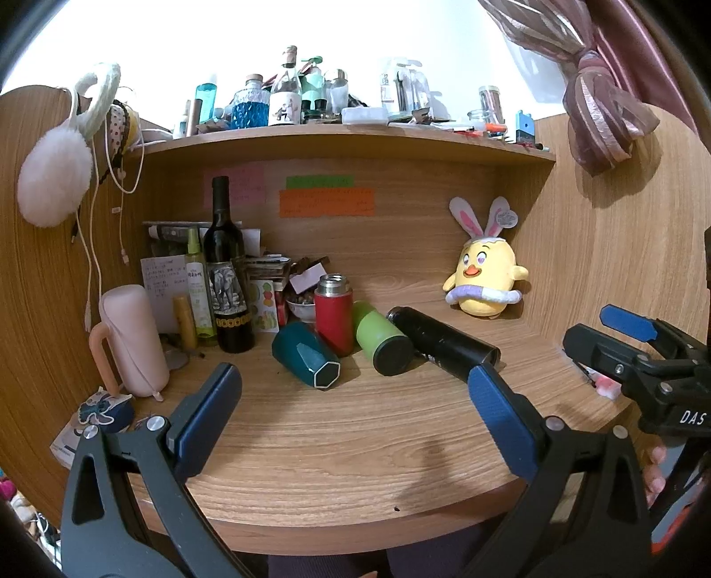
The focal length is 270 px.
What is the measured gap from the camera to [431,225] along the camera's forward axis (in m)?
0.619

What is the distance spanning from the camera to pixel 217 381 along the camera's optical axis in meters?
0.088

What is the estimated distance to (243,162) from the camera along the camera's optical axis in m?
0.512

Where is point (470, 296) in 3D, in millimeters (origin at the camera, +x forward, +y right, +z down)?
(521, 234, 17)

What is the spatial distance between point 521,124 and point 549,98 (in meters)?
0.157

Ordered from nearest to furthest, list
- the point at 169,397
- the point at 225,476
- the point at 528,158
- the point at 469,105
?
the point at 225,476, the point at 169,397, the point at 528,158, the point at 469,105

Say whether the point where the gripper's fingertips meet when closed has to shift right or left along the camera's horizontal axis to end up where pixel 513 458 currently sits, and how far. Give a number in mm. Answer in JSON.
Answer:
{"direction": "right", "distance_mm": 51}

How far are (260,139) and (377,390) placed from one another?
395mm

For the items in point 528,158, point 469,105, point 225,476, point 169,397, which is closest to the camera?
point 225,476

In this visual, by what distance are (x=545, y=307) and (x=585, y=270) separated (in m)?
0.134

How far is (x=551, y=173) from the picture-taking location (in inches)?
15.79

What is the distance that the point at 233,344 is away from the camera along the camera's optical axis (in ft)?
1.405

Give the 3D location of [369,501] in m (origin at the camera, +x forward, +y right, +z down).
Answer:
(0.189, 0.013, 0.192)

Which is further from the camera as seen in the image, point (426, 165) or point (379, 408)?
point (426, 165)

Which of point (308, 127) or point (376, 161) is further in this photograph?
point (376, 161)

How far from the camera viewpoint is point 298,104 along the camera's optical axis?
34.8 centimetres

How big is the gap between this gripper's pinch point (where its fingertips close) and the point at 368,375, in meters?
0.277

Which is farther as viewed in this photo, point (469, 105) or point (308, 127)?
point (469, 105)

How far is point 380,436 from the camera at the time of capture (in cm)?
27.2

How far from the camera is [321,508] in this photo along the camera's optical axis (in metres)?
0.181

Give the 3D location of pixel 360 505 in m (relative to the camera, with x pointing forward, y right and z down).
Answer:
(0.185, 0.004, 0.193)

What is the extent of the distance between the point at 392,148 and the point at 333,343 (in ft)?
1.147

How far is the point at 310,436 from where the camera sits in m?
0.271

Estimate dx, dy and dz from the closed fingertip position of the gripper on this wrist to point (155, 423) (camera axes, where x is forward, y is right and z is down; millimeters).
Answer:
(-69, -63, 8)

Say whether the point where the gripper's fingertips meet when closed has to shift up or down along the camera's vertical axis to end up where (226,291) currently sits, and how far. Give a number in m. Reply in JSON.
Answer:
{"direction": "up", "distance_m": 0.029}

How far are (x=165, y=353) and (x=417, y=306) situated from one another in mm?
556

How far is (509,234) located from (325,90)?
1.690 feet
